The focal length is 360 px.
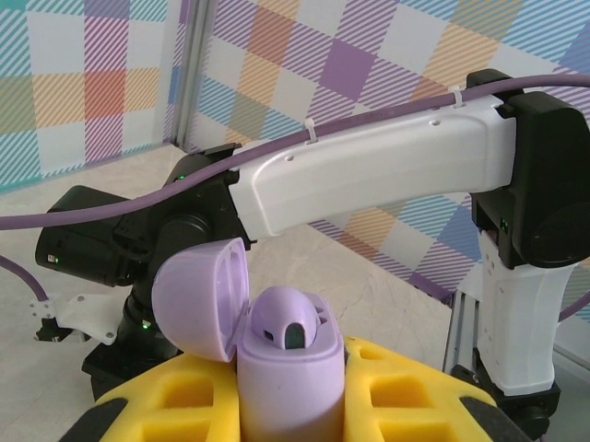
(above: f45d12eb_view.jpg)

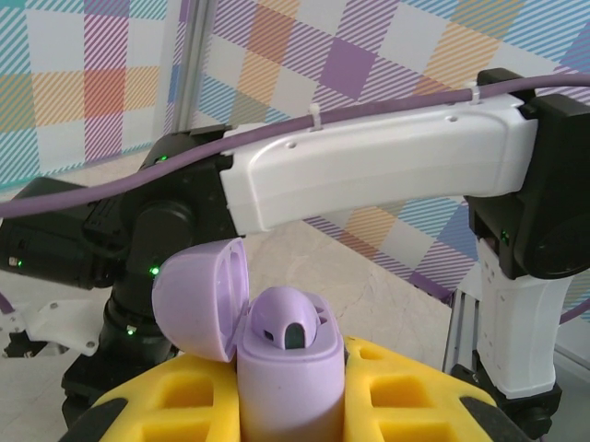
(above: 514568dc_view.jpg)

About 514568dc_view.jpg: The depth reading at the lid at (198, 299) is 6.0 cm.
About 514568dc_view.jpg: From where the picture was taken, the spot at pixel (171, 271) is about 6.4 cm away.
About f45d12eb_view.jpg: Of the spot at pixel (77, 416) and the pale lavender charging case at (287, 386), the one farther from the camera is the spot at pixel (77, 416).
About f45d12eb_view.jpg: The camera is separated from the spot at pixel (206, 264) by 6.2 cm.
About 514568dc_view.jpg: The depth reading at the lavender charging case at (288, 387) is 5.8 cm.
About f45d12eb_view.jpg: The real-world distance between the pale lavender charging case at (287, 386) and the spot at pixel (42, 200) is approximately 65.4 cm.
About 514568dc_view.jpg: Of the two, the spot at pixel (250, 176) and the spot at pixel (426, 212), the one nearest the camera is the spot at pixel (250, 176).
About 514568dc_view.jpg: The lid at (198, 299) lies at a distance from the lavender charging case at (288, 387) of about 2.0 cm.
